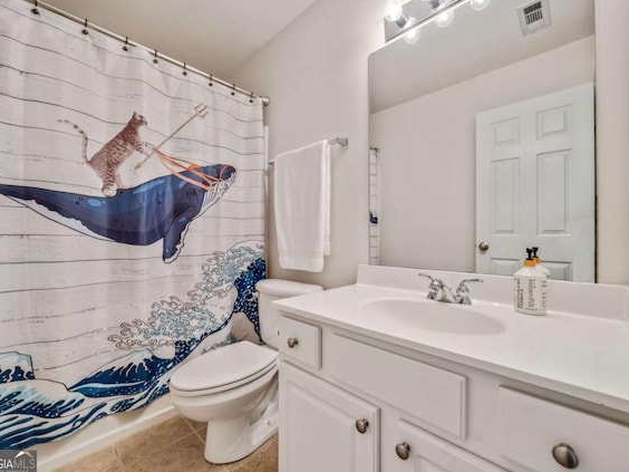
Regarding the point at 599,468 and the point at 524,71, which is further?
the point at 524,71

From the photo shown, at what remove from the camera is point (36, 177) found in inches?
43.9

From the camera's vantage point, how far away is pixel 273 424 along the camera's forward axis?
4.55 feet

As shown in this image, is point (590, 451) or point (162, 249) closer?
point (590, 451)

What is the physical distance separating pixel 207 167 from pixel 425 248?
4.13 feet

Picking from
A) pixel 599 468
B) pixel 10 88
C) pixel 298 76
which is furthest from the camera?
pixel 298 76

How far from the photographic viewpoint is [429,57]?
1.09 metres

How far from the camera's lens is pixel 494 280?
0.89 meters

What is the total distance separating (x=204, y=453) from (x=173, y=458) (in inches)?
5.4

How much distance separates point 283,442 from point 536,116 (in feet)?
4.45

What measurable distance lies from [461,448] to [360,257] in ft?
2.74

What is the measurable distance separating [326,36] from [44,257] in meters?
1.66

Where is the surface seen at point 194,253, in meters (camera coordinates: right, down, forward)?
(-0.66, 0.10, 1.52)

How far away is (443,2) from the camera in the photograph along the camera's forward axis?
3.43 feet

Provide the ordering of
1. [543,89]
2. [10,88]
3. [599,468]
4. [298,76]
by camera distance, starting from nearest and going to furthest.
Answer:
[599,468] → [543,89] → [10,88] → [298,76]

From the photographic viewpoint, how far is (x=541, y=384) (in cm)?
43

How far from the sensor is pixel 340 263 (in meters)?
1.39

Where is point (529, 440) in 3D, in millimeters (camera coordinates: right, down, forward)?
(364, 345, 445)

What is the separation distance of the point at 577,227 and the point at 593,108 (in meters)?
0.34

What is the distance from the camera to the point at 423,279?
1.06 metres

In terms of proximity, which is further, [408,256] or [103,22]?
[103,22]

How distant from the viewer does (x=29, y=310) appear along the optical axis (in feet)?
3.61

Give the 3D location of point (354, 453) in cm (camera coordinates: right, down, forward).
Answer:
(11, 58, 71)
